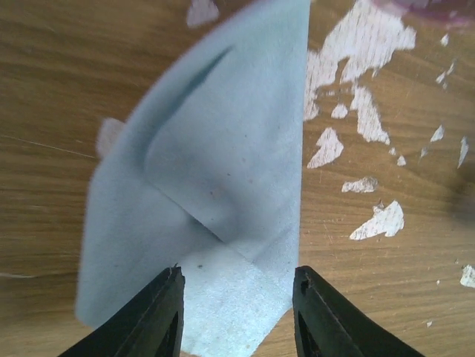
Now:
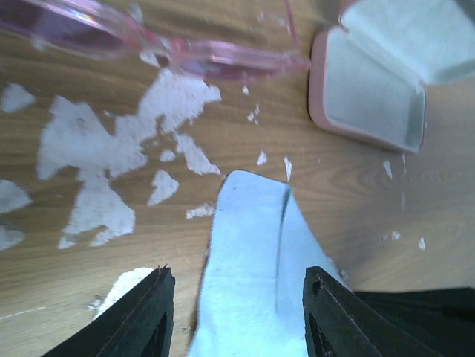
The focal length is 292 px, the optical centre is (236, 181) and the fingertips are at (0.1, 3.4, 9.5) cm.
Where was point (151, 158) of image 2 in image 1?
[322, 110]
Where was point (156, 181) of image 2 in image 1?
[322, 141]
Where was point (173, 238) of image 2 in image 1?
[322, 211]
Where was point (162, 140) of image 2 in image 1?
[339, 90]
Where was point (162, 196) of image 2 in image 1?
[323, 160]
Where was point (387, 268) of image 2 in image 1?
out of view
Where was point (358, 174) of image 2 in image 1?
out of view
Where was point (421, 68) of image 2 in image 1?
out of view
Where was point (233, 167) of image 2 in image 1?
[404, 139]
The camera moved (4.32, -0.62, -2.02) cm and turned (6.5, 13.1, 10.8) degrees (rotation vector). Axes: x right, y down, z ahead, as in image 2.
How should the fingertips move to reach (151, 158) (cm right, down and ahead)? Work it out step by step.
Match in image 1: (322, 110)
Lens distortion: small
Corrected for the turn = (322, 110) rotated by (-6.5, -13.1, -10.8) degrees = (241, 138)
Parallax in x = 241 − 151 = 90 px
Pixels from centre = 241 − 236 = 5 px
Depth = (focal length × move right − pixels from centre × move ahead) ÷ parallax = (292 × 4.32 − 5 × (-2.02)) ÷ 90 = (1261.44 − (-10.1)) ÷ 90 = 1271.54 ÷ 90 = 14.1 cm
Right of the camera = (x − centre x) × depth ÷ focal length = (151 − 236) × 14.1 ÷ 292 = -4.1 cm
Down from the camera = (y − centre y) × depth ÷ focal length = (158 − 181) × 14.1 ÷ 292 = -1.1 cm
Offset = (right, down, depth) − fingertips = (-4.1, -1.1, 14.1) − (0.1, 3.4, 9.5) = (-4.2, -4.5, 4.6) cm
Between the fingers? no
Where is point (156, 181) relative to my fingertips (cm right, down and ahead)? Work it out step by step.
Match in image 1: (322, 141)
Lens distortion: small
Corrected for the turn = (322, 141) rotated by (-6.5, -13.1, -10.8) degrees = (247, 167)
Parallax in x = 247 − 156 = 91 px
Pixels from centre = 247 − 236 = 11 px
Depth = (focal length × move right − pixels from centre × move ahead) ÷ parallax = (292 × 4.32 − 11 × (-2.02)) ÷ 91 = (1261.44 − (-22.22)) ÷ 91 = 1283.66 ÷ 91 = 14.1 cm
Right of the camera = (x − centre x) × depth ÷ focal length = (156 − 236) × 14.1 ÷ 292 = -3.9 cm
Down from the camera = (y − centre y) × depth ÷ focal length = (181 − 181) × 14.1 ÷ 292 = 0.0 cm
Offset = (right, down, depth) − fingertips = (-3.9, 0.0, 14.1) − (0.1, 3.4, 9.5) = (-4.0, -3.4, 4.6) cm
Between the fingers? no
